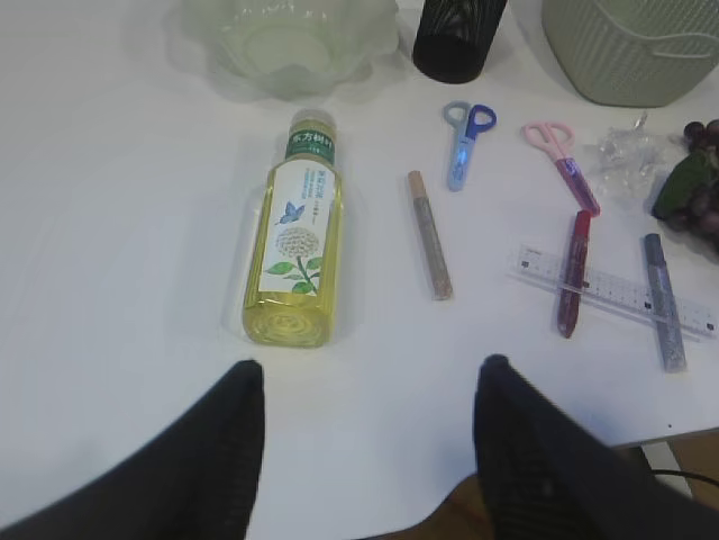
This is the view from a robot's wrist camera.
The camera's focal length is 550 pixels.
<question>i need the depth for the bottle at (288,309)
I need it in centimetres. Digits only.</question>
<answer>34.7</answer>
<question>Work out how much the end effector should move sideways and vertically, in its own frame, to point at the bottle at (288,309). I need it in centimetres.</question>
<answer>left 4.9, down 8.6</answer>
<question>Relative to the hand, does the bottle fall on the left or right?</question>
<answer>left</answer>
